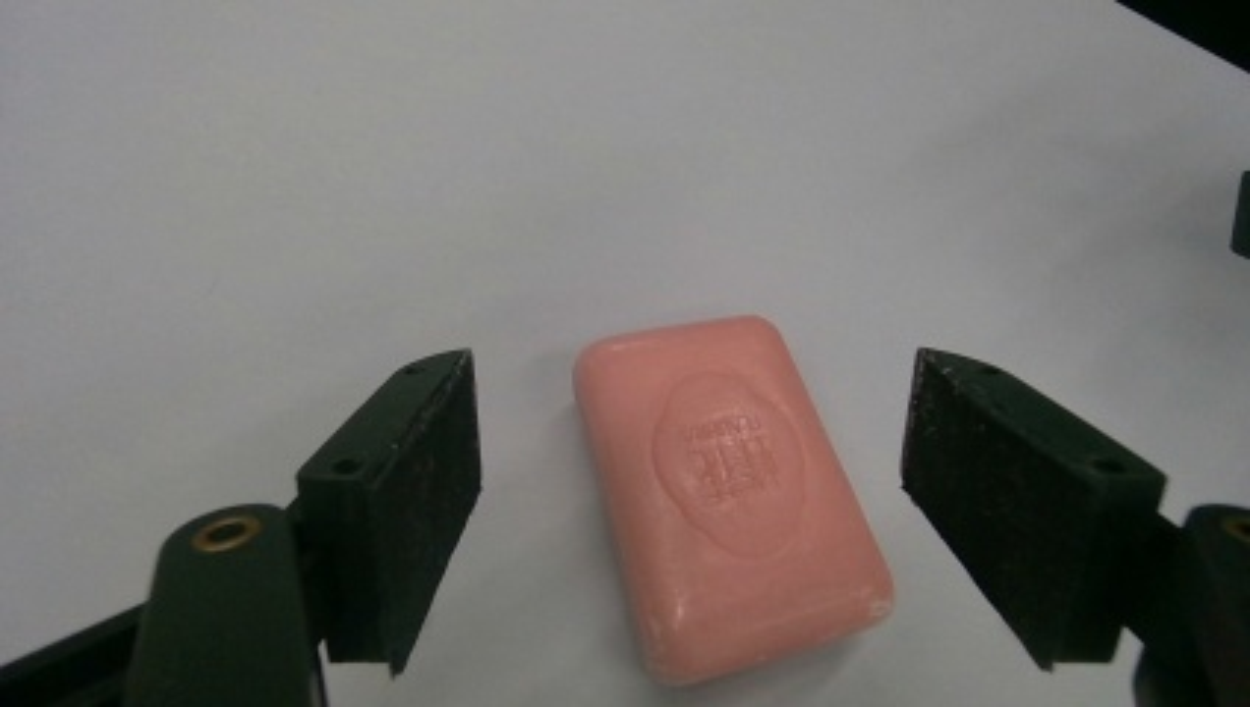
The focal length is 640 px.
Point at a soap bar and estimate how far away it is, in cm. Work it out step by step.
Location: (753, 567)
Opposite edges: (692, 326), (775, 655)
Apparent span = √((775 − 692)² + (655 − 326)²) = 339 px
True span ≈ 7.3 cm
Distance from the camera = focal length × true span ÷ apparent span = 640 × 7.3 ÷ 339 = 13.8 cm
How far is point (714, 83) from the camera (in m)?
0.254
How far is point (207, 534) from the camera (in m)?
0.066
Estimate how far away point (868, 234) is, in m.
0.215
